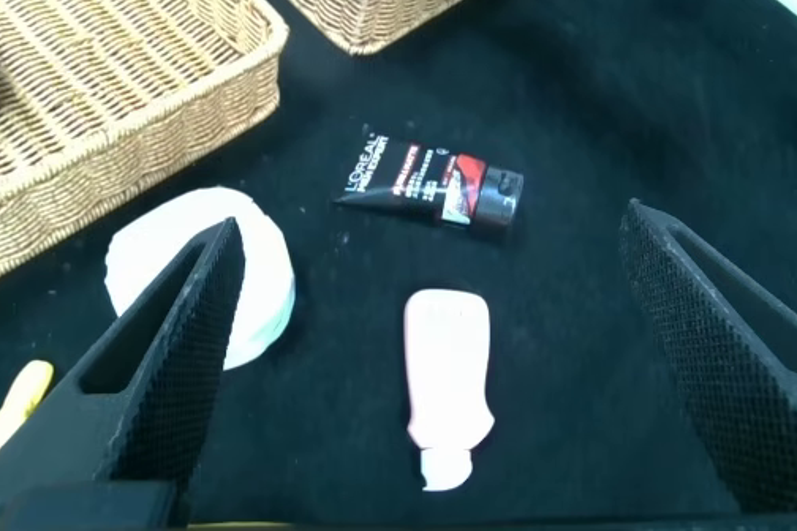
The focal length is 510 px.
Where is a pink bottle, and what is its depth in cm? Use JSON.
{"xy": [446, 364], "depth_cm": 30.3}
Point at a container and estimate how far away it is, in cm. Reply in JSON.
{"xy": [266, 278], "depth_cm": 29.1}
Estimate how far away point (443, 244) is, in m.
0.37
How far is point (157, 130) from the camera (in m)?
0.30
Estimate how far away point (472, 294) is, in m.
0.36
